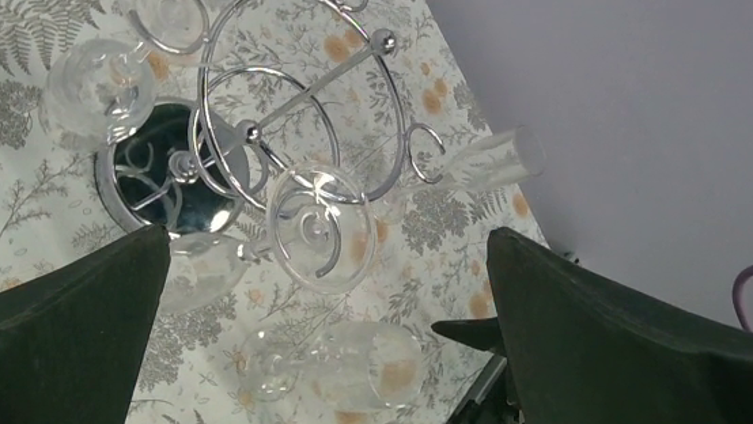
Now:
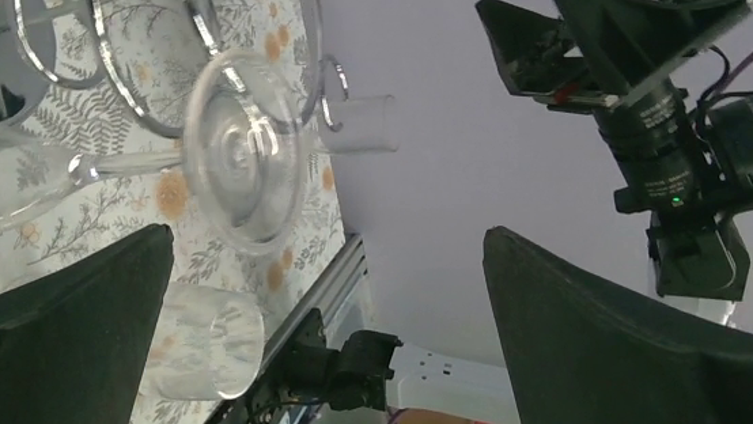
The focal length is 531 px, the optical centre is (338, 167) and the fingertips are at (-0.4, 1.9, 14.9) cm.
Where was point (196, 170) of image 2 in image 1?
[277, 248]
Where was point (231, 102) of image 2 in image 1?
[303, 196]
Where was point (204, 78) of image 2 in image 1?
[274, 187]
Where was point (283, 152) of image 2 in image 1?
[355, 220]
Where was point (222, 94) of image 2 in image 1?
[295, 193]
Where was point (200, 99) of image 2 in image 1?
[270, 205]
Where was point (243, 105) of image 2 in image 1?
[314, 196]
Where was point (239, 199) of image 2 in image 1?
[323, 258]
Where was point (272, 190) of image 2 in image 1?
[347, 248]
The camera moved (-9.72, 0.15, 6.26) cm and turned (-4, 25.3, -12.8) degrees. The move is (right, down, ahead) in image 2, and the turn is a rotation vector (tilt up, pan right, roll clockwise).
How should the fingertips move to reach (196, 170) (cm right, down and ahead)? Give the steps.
Same point in image 1: (277, 248)
Lens distortion: small
Without the rotation = (277, 248) rotated by (4, -25.3, 12.8) degrees = (-5, 173)
Disparity in x = -5 − 196 = -201 px
Pixels from centre = -5 − 338 = -343 px
Depth = (focal length × move right − pixels from centre × move ahead) / disparity = (531 × (-9.72) − (-343) × 6.26) / (-201) = (-5161.32 − (-2147.18)) / (-201) = -3014.14 / (-201) = 15.0 cm
Right of the camera = (x − centre x) × depth / focal length = (196 − 338) × 15.0 / 531 = -4.0 cm
Down from the camera = (y − centre y) × depth / focal length = (170 − 167) × 15.0 / 531 = 0.1 cm
From the fingertips = (right, down, depth) − fingertips = (-4.0, 0.1, 15.0) − (-0.4, 1.9, 14.9) = (-3.6, -1.8, 0.1) cm
Would closing now pinch that exact spot? maybe
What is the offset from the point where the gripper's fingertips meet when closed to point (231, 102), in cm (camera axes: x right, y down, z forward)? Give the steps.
Same point in image 1: (303, 196)
Lens distortion: small
Without the rotation = (303, 196) rotated by (4, -25.3, 12.8) degrees = (43, 121)
Disparity in x = 43 − 231 = -188 px
Pixels from centre = 43 − 338 = -295 px
Depth = (focal length × move right − pixels from centre × move ahead) / disparity = (531 × (-9.72) − (-295) × 6.26) / (-188) = (-5161.32 − (-1846.7)) / (-188) = -3314.62 / (-188) = 17.6 cm
Right of the camera = (x − centre x) × depth / focal length = (231 − 338) × 17.6 / 531 = -3.5 cm
Down from the camera = (y − centre y) × depth / focal length = (102 − 167) × 17.6 / 531 = -2.2 cm
From the fingertips = (right, down, depth) − fingertips = (-3.5, -2.2, 17.6) − (-0.4, 1.9, 14.9) = (-3.1, -4.1, 2.7) cm
Would closing now pinch that exact spot? no
